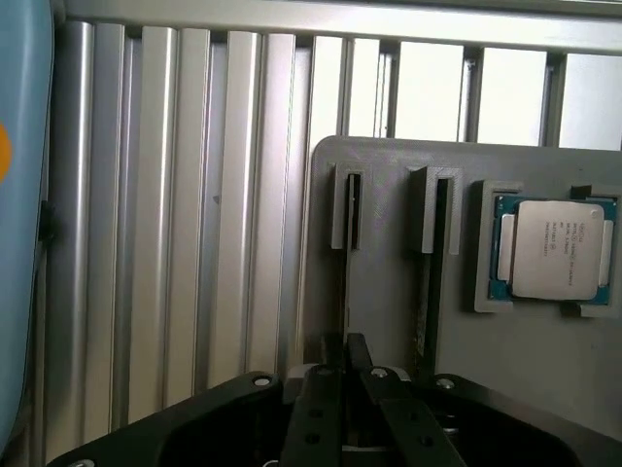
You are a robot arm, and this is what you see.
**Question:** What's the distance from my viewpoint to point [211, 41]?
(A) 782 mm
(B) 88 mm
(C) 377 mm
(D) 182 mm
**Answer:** (D) 182 mm

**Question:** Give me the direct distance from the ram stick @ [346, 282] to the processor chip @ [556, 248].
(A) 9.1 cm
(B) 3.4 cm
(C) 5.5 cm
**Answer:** (A) 9.1 cm

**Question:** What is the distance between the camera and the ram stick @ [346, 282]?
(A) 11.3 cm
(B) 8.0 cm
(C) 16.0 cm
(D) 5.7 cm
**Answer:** (C) 16.0 cm

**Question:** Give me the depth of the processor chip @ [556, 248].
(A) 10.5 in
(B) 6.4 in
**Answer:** (B) 6.4 in

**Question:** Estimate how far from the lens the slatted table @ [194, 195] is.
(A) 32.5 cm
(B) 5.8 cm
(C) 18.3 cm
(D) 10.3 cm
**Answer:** (C) 18.3 cm

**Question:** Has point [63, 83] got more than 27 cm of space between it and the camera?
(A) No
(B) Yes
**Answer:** (A) No

